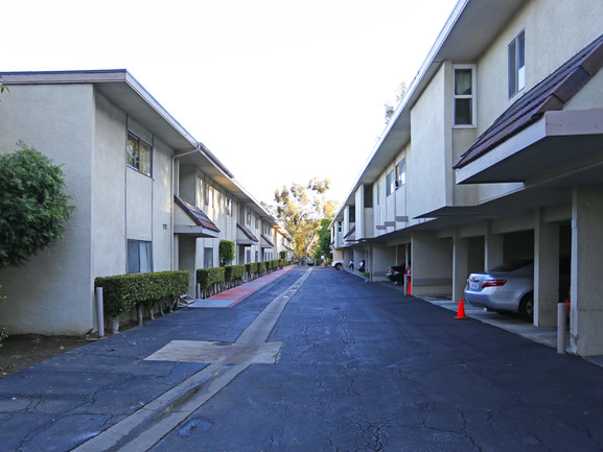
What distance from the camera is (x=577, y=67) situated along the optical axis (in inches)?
217

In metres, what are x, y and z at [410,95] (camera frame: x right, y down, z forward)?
(3.11, -3.74, 13.16)

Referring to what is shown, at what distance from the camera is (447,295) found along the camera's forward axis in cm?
1879

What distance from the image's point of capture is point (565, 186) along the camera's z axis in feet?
25.5

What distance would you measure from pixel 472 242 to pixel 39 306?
48.0ft

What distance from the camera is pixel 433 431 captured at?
15.2 feet

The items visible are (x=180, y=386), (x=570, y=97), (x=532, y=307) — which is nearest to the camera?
(x=570, y=97)

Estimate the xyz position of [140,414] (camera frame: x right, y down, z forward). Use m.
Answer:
(-1.83, 2.15, 5.13)

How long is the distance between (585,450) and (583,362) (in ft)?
12.2

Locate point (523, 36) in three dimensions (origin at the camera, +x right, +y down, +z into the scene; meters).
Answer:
(4.29, -3.69, 8.97)

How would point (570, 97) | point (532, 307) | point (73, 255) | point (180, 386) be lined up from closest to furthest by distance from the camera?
point (570, 97) → point (180, 386) → point (73, 255) → point (532, 307)

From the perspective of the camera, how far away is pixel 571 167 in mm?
6625

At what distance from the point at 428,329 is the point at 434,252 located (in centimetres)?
906

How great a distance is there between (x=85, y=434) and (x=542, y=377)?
5964 millimetres

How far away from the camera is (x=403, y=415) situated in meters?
5.09

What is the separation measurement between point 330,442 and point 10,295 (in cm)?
835

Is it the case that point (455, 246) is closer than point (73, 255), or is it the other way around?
point (73, 255)

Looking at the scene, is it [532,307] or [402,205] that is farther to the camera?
[402,205]

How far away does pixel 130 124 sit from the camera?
12.1 m

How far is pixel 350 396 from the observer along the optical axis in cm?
582

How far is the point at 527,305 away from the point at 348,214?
2874 cm

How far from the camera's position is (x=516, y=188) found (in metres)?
8.36
